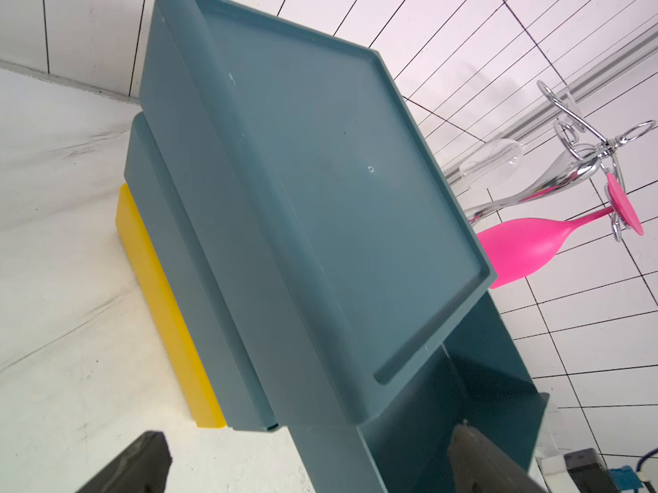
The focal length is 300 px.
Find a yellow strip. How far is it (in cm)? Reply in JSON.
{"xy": [170, 325], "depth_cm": 24.7}
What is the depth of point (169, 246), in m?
0.208
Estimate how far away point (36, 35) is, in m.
0.296
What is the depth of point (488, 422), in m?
0.238
